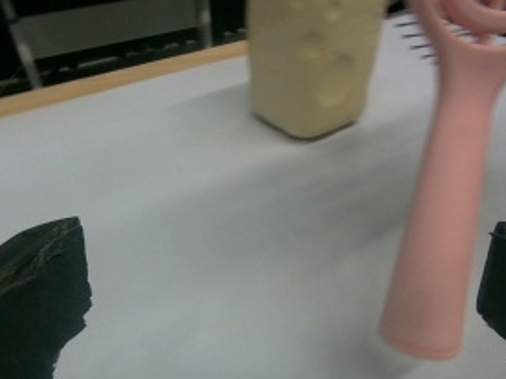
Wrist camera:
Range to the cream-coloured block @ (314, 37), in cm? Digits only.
26.9

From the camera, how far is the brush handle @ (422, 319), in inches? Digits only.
5.8

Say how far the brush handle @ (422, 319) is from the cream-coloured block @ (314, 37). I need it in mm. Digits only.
203

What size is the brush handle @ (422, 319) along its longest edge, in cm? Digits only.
10.6

